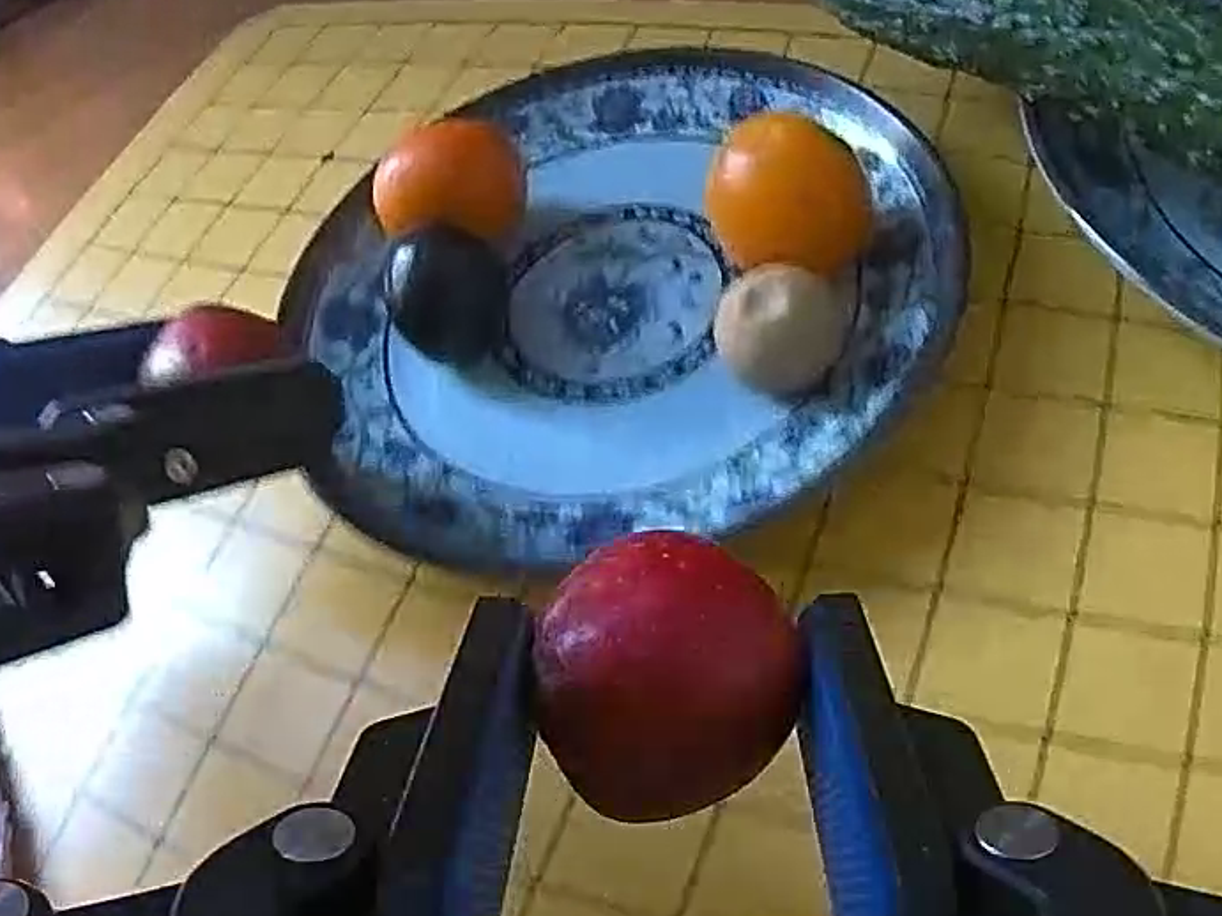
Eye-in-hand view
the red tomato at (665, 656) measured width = 3 centimeters
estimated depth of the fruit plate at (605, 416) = 21 centimeters
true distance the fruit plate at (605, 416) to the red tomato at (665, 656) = 11 centimeters
